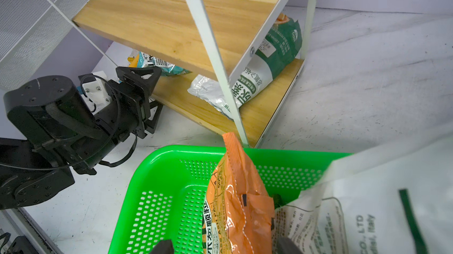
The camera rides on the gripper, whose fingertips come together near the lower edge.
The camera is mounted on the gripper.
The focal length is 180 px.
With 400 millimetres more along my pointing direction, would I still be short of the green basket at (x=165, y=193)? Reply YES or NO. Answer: NO
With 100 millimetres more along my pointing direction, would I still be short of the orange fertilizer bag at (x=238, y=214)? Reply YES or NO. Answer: NO
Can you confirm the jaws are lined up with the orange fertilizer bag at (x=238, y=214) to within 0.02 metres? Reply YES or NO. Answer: NO
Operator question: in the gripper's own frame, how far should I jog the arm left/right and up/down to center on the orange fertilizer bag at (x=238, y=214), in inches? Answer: right: 0.5 inches / down: 1.3 inches
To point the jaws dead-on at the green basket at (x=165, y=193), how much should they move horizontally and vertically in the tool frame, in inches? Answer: left: 4.0 inches / down: 4.9 inches
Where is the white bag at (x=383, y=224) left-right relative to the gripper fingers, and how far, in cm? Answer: right: 6.5 centimetres
